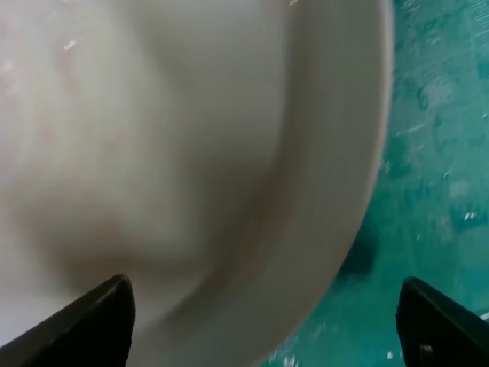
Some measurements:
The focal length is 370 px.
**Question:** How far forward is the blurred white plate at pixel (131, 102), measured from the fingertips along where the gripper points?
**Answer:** It's 11 millimeters.

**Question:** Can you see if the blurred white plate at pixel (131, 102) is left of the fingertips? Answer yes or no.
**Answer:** yes

